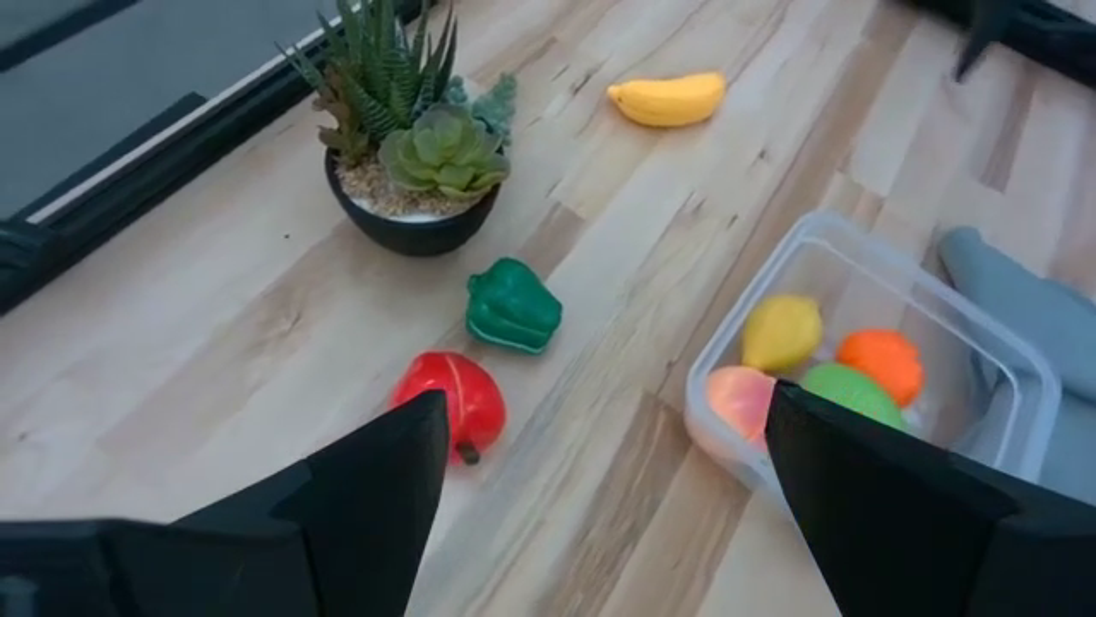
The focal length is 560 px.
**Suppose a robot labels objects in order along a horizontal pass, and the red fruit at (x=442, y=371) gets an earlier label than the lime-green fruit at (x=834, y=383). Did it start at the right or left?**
left

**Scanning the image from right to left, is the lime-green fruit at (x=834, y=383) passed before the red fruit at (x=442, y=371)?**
yes

